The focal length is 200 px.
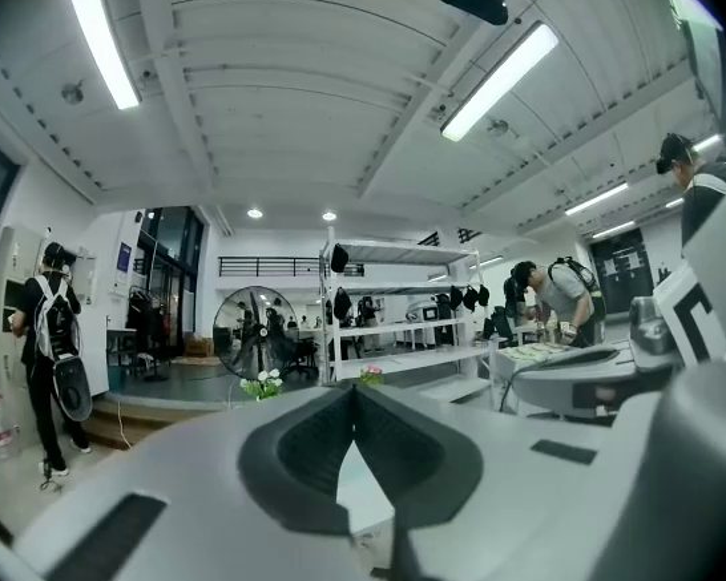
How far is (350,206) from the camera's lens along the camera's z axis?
2660 millimetres

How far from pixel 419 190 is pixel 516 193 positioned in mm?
1764

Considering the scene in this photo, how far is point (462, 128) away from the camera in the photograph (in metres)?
1.321

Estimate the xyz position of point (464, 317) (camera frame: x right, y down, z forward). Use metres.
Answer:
(1.226, 0.321, 2.286)

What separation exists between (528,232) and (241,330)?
18.354 ft

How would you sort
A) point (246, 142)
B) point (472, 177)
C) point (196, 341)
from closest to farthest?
point (246, 142) < point (472, 177) < point (196, 341)

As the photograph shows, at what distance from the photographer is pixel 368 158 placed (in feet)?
6.854

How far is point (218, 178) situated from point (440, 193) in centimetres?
314.6

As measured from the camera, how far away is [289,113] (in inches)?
53.49

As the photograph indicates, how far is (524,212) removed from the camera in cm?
335.5

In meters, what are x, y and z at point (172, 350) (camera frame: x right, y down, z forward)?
(-4.643, 1.497, 3.628)

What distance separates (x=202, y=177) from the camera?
1635 millimetres

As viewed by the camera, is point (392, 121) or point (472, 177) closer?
point (392, 121)

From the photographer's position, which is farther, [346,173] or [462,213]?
[462,213]

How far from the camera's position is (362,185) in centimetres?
247.6

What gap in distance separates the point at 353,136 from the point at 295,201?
3.559 ft

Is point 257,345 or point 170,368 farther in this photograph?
point 170,368

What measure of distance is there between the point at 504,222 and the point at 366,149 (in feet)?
11.884

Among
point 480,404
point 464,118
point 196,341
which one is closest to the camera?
point 464,118

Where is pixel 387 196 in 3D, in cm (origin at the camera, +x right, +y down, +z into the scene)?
(37.4, -140.1, 281.0)

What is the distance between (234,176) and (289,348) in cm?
214.2

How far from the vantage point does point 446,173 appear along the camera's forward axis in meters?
2.395

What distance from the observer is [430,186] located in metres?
2.689
